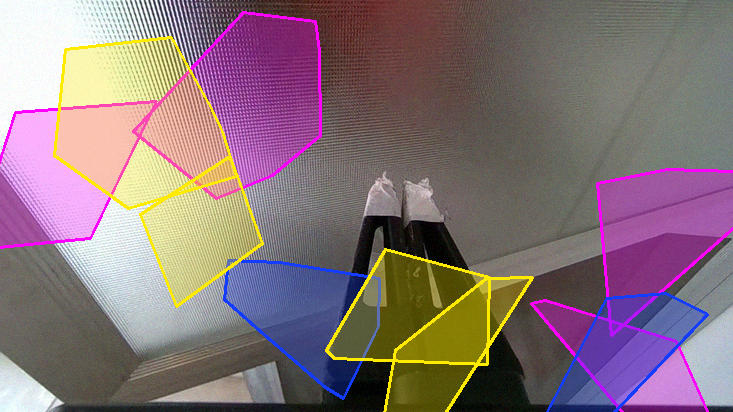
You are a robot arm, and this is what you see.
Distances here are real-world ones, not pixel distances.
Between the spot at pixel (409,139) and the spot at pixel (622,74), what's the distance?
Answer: 241 millimetres.
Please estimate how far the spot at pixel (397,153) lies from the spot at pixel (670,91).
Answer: 322 millimetres.
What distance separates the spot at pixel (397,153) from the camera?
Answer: 366 millimetres.
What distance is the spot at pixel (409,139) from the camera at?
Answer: 360 millimetres.
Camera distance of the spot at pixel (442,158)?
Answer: 379 millimetres.
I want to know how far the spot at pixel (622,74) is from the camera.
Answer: 385 millimetres.
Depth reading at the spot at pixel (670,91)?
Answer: 410 millimetres.
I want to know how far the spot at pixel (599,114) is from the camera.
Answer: 412 millimetres.
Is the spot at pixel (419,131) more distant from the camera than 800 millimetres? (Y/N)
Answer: N.
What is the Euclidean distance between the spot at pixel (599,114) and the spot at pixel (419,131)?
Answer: 220 millimetres.
